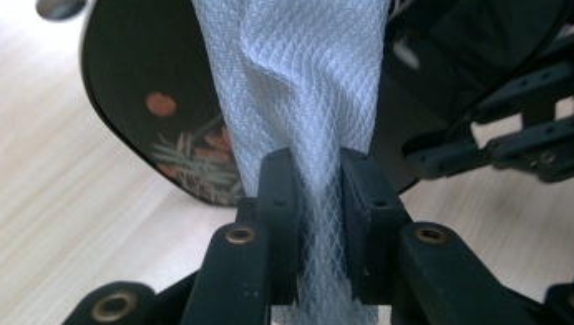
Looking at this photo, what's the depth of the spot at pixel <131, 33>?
~13.8 cm.
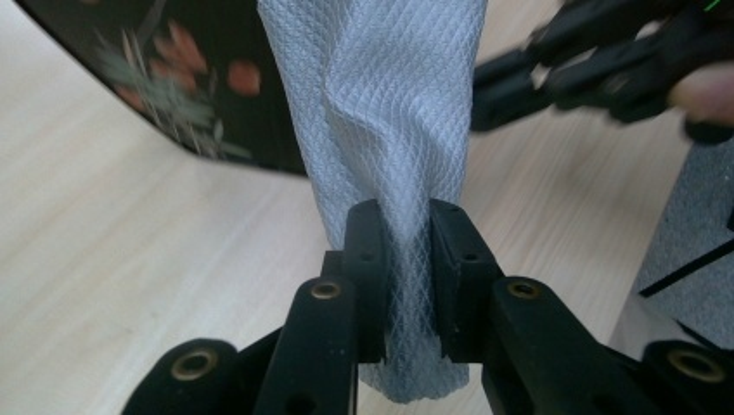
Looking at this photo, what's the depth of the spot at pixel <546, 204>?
~26.2 cm.
